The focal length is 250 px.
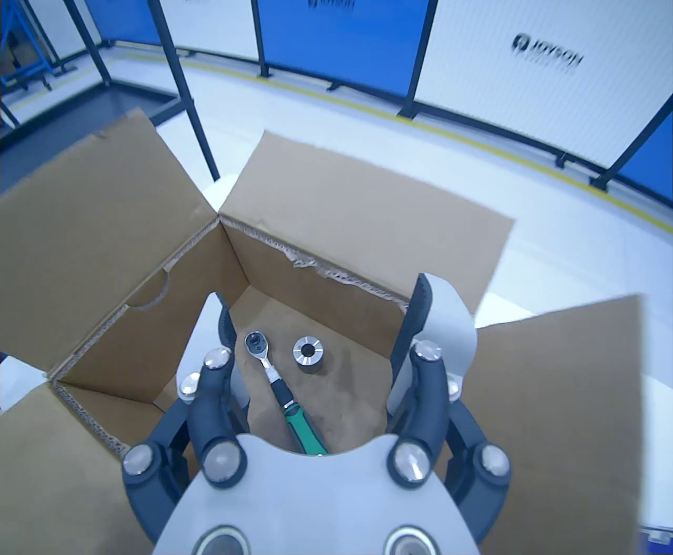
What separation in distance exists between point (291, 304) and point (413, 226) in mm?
214

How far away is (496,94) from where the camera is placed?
1564 mm

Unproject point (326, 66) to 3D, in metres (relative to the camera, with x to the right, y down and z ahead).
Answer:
(-0.013, -1.834, 2.024)

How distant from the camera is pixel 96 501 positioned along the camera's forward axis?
154 mm

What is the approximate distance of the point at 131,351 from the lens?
27.0cm

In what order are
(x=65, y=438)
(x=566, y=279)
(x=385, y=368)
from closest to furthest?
(x=65, y=438), (x=385, y=368), (x=566, y=279)

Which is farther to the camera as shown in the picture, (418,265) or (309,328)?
(309,328)

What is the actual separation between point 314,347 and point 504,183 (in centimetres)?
186.1

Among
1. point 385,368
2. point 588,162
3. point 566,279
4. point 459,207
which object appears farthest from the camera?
point 588,162

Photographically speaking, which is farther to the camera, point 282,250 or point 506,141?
point 506,141

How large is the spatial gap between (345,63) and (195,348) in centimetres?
258.8

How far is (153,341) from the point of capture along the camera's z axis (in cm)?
29.2

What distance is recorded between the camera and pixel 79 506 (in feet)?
0.491

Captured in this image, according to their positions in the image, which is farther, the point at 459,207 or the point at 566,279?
the point at 566,279

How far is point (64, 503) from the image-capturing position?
0.149 m

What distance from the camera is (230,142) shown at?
1.737 metres

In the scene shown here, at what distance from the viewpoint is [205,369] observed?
0.082m

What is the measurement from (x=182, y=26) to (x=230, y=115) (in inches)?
54.34

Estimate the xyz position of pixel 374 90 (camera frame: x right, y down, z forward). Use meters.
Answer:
(0.382, -1.577, 1.973)

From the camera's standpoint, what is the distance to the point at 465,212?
0.246 metres

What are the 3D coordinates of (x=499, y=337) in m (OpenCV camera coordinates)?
(0.138, 0.044, 0.200)

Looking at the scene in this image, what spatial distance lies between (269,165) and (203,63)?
328.2 centimetres

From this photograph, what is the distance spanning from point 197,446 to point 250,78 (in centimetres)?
307.9
